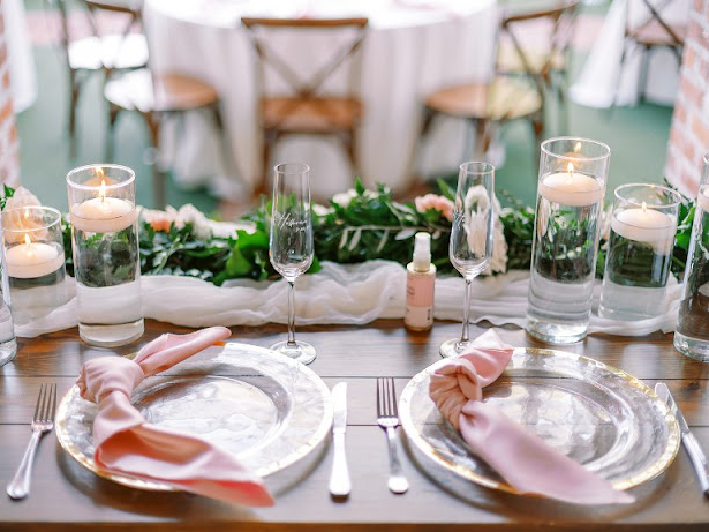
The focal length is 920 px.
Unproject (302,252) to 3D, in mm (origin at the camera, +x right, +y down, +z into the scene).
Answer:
(-71, -19, 1263)

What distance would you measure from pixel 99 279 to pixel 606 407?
28.6 inches

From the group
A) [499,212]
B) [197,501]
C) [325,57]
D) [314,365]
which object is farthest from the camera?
[325,57]

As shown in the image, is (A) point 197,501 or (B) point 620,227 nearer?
(A) point 197,501

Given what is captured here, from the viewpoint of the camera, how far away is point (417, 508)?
1.02m

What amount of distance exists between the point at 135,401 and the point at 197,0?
2.54 meters

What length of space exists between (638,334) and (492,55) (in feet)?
7.00

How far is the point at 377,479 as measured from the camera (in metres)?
1.06

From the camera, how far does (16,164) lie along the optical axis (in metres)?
2.11

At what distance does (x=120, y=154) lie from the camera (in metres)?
4.01

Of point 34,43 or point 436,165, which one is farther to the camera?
point 34,43

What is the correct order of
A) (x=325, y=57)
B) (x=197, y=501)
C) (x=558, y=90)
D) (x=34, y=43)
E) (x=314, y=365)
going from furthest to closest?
1. (x=34, y=43)
2. (x=558, y=90)
3. (x=325, y=57)
4. (x=314, y=365)
5. (x=197, y=501)

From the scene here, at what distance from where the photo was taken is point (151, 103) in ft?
10.9

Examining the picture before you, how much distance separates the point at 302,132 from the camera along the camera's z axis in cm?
324

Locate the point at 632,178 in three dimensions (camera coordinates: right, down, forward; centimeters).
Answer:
(115, -36, 380)

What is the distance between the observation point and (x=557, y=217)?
133 cm

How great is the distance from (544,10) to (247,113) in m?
1.13

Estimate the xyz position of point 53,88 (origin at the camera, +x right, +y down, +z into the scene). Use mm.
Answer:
(-1535, -905, 4681)

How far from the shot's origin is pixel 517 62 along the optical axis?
141 inches

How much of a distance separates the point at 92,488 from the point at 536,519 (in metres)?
0.50

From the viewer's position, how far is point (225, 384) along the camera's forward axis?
4.02 feet

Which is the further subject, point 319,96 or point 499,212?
point 319,96

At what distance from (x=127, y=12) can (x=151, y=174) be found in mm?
816
